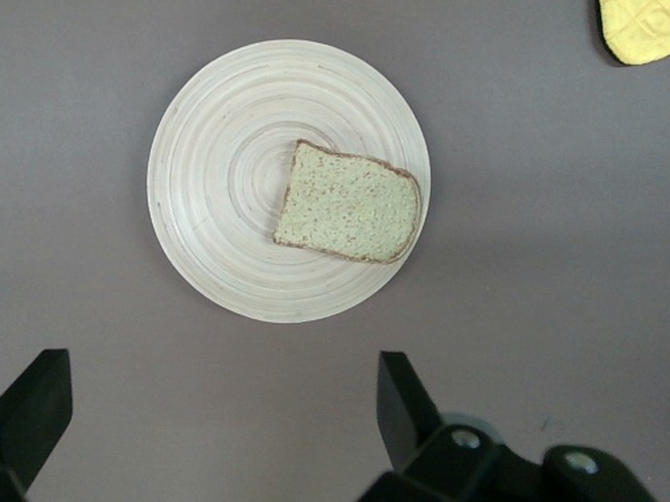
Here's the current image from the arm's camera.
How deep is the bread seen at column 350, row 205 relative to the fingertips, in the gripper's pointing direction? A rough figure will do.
Looks like 39 centimeters.

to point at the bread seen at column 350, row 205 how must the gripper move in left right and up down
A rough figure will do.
It needs 11 centimeters right and 1 centimeter up.

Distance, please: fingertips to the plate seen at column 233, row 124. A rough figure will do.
Looks like 43 centimeters.

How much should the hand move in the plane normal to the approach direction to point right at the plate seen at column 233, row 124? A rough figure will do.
It's 2 centimeters left and 9 centimeters up in the gripper's frame.

